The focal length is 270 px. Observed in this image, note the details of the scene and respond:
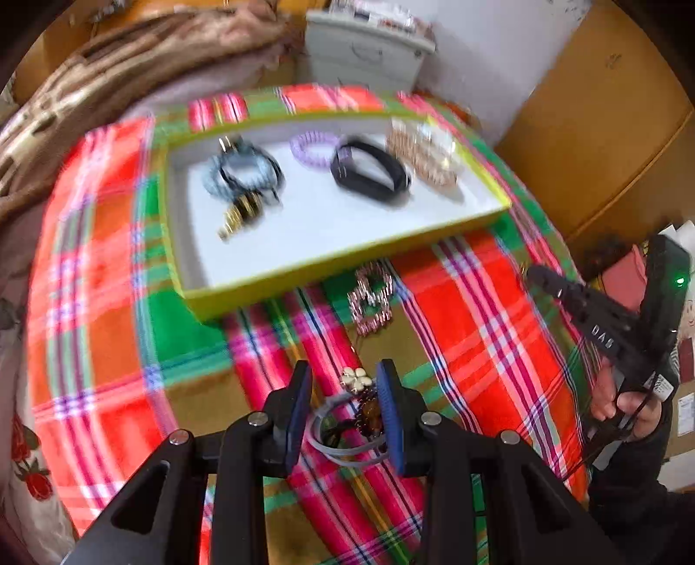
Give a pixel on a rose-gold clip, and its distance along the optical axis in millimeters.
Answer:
(418, 158), 218 millimeters

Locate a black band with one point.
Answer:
(369, 169)

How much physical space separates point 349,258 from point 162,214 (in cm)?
11.4

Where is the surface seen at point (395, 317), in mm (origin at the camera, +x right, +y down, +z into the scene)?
(33, 12, 168)

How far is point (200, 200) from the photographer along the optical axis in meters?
0.17

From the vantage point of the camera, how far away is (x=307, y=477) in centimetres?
11.7

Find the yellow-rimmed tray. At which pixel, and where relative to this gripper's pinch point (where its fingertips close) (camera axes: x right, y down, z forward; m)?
[330,272], offset (-0.008, -0.050, 0.025)

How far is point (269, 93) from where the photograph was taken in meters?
0.25

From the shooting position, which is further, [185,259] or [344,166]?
[344,166]

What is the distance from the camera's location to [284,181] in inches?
7.51

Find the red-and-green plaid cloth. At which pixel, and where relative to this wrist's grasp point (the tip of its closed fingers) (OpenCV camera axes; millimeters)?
(473, 304), offset (100, -30, 58)

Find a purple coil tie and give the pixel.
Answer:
(310,145)

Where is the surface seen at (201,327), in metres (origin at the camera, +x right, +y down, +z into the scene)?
(-0.080, 0.016, 0.135)

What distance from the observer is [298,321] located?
0.15 metres

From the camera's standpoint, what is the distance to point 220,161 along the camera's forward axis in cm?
17.1

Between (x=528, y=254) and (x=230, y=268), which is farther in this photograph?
(x=528, y=254)

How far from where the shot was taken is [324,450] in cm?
12.2

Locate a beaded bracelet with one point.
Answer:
[371, 299]

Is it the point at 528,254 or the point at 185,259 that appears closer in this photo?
the point at 185,259

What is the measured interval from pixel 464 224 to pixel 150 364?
234 millimetres

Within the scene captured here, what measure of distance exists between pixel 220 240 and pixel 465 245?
7.71 inches

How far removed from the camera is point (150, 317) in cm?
12.7
